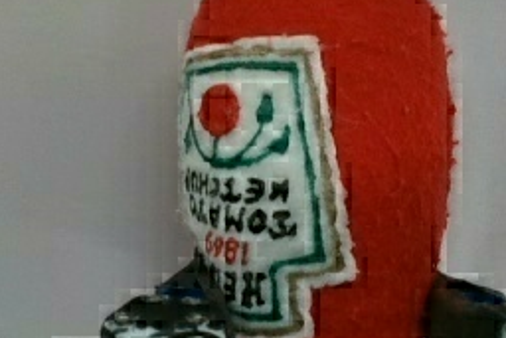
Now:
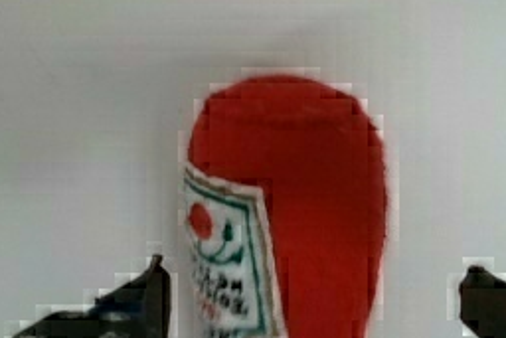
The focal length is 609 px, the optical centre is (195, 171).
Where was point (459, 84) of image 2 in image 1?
out of view
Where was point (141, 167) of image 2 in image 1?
out of view
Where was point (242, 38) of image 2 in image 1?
out of view
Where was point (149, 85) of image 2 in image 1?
out of view
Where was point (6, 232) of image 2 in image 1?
out of view
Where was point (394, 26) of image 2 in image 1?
out of view
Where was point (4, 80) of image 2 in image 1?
out of view
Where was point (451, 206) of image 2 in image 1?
out of view
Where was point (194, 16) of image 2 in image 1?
out of view
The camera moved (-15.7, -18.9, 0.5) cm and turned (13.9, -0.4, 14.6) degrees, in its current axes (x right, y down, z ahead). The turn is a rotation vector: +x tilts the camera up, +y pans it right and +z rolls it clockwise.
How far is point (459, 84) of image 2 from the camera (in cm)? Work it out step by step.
Same point in image 1: out of view, so can't triangulate
Depth ≈ 20.6 cm
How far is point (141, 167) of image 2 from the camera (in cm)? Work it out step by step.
Same point in image 1: out of view, so can't triangulate
Depth ≈ 20.5 cm
